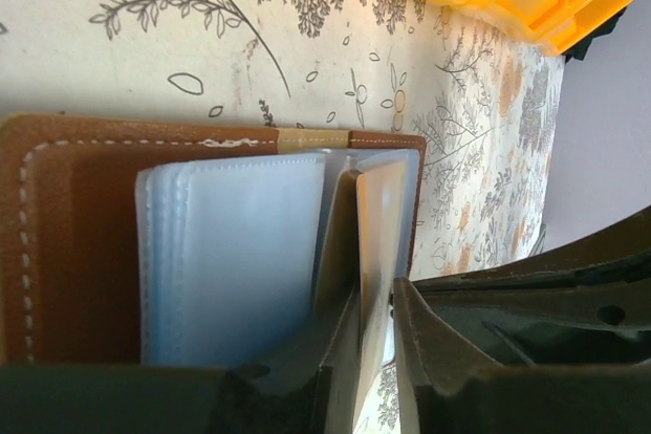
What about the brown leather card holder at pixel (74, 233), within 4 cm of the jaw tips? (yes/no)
no

